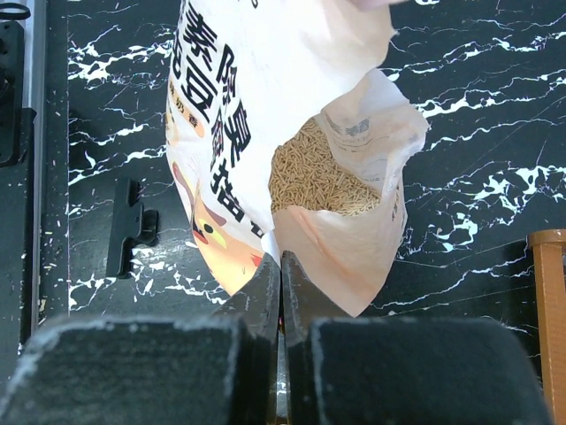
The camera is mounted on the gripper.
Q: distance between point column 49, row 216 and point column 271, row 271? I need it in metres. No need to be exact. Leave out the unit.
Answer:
0.35
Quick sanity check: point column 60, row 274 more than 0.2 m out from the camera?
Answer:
Yes.
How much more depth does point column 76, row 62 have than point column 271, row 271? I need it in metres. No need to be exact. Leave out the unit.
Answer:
0.30
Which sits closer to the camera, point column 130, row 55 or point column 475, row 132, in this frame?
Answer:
point column 475, row 132
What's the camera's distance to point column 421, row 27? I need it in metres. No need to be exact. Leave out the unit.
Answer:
0.40
